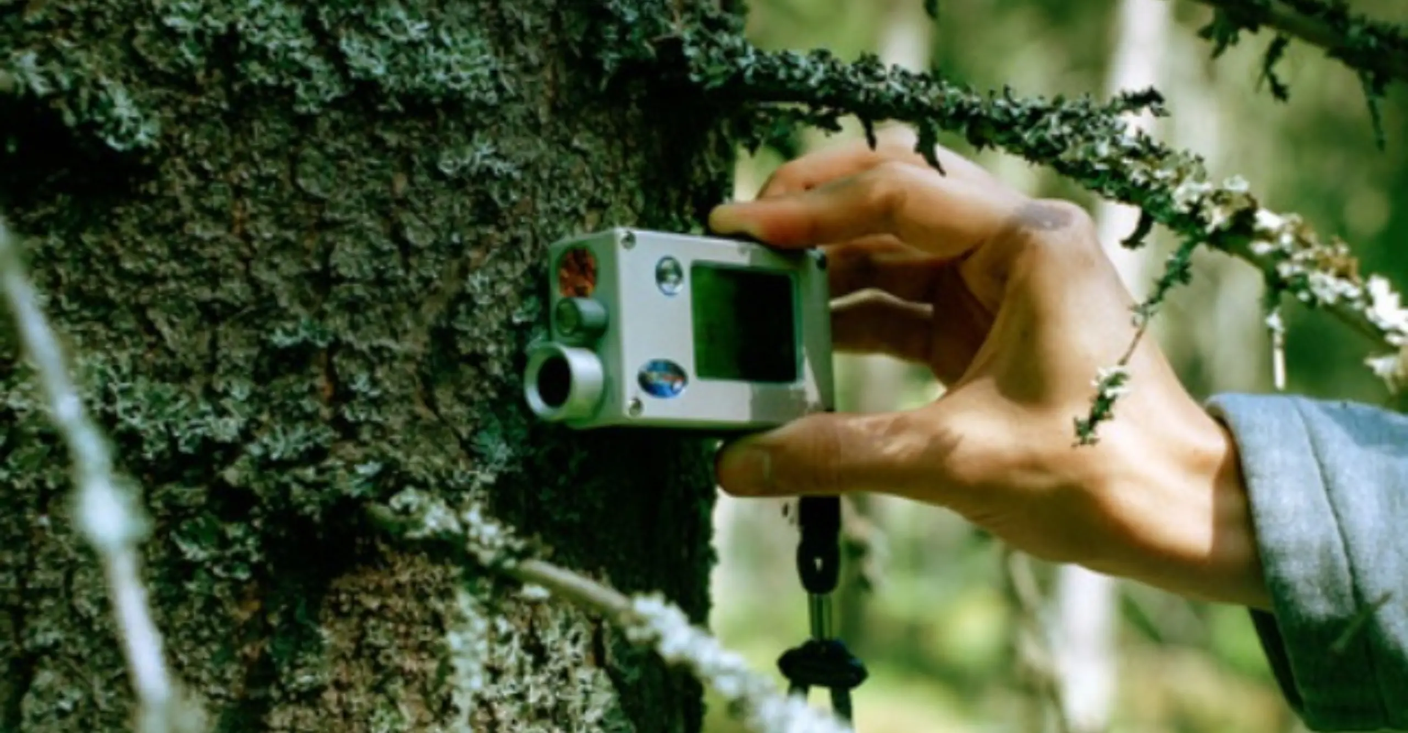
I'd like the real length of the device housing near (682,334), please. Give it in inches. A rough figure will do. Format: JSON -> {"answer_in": 3}
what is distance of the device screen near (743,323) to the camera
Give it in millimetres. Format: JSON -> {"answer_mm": 665}
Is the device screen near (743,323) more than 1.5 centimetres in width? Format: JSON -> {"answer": true}
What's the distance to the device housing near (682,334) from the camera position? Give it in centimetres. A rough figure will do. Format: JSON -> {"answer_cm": 64}
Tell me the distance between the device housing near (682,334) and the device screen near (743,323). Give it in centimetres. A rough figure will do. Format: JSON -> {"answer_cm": 3}
